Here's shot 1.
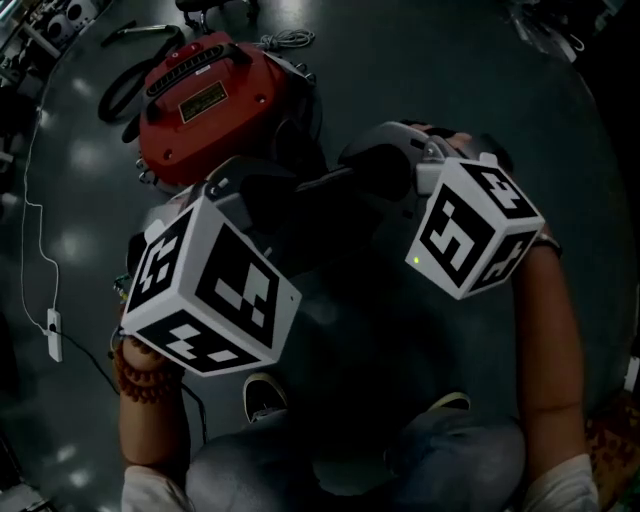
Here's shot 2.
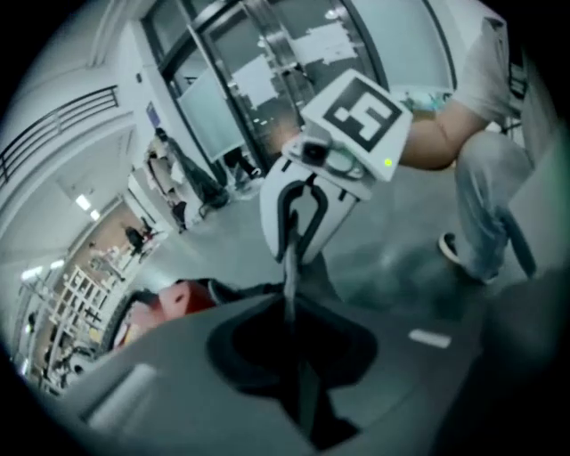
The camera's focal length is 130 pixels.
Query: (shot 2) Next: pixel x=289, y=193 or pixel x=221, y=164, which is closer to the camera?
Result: Pixel x=289, y=193
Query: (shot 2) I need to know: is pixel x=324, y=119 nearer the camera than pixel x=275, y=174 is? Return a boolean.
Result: True
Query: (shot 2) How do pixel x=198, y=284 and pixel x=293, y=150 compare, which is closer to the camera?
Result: Pixel x=293, y=150
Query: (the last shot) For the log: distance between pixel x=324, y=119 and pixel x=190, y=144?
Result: 252.5 centimetres
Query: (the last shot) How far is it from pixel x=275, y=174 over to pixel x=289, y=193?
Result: 2.5 centimetres
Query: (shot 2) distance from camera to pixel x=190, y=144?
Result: 166.0 centimetres
